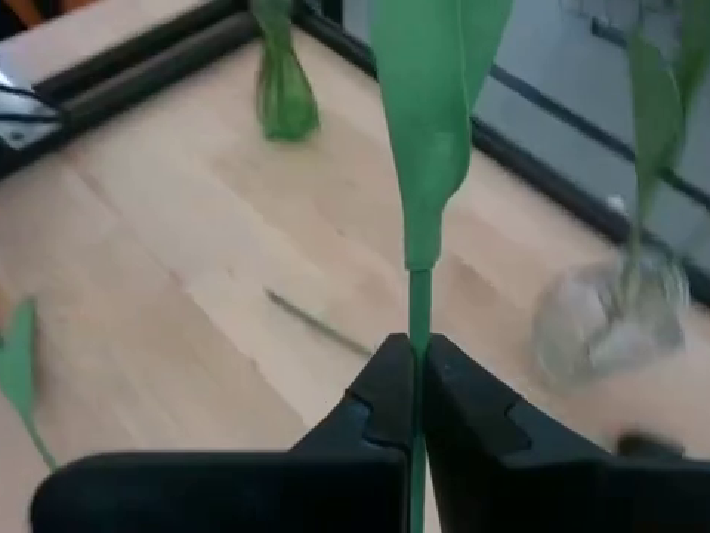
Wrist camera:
The z-distance from the camera to the long leaf near (437, 89) is 9.4cm.
The spot at (611, 129) lies at roughly 170.1cm from the camera.
Of the spot at (508, 141) and the spot at (132, 283), the more remote from the camera is the spot at (508, 141).
